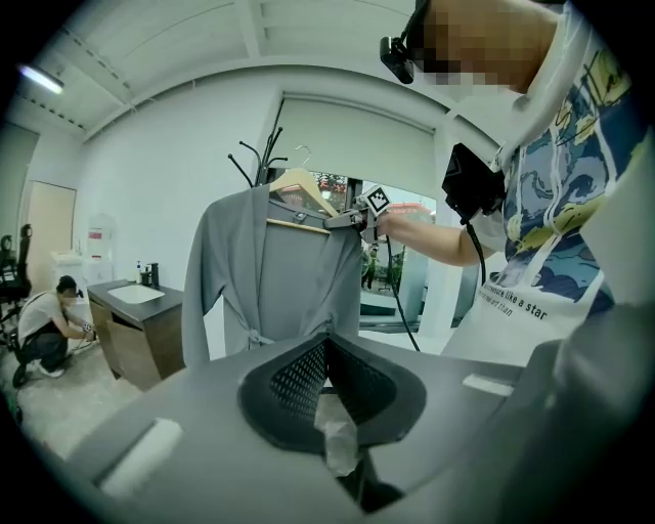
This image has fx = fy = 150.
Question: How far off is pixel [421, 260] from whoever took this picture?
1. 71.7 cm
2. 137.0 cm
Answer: 2. 137.0 cm

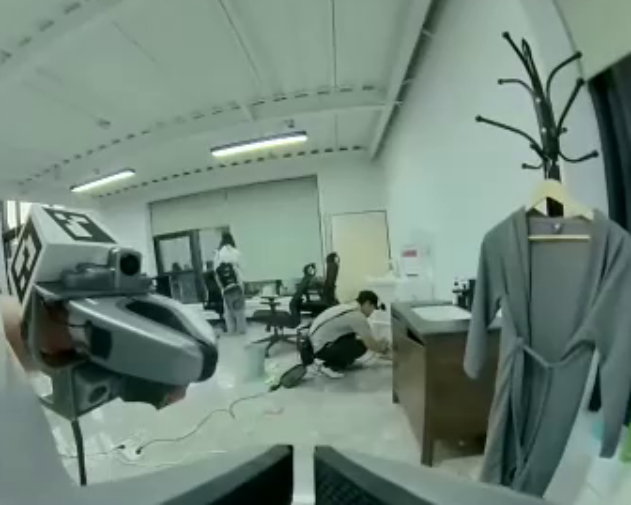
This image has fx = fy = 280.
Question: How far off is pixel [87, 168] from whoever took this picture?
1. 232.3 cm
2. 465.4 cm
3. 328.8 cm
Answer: 3. 328.8 cm

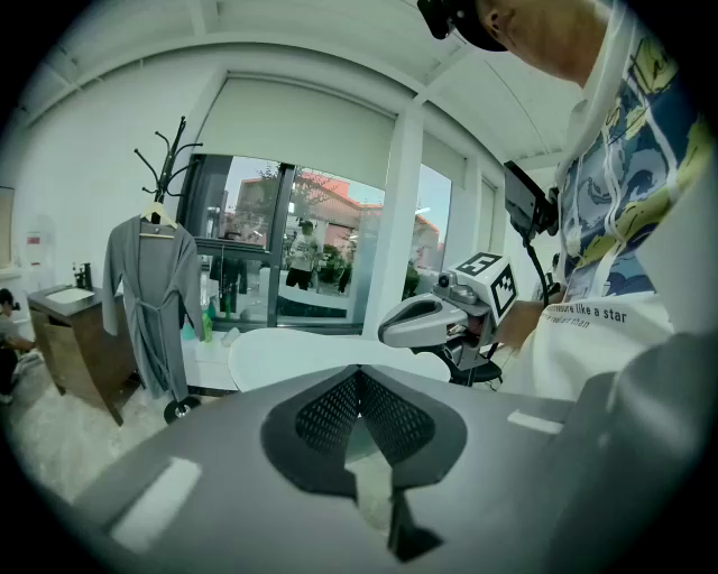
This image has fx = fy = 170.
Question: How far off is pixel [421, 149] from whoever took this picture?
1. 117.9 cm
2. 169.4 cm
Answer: 1. 117.9 cm

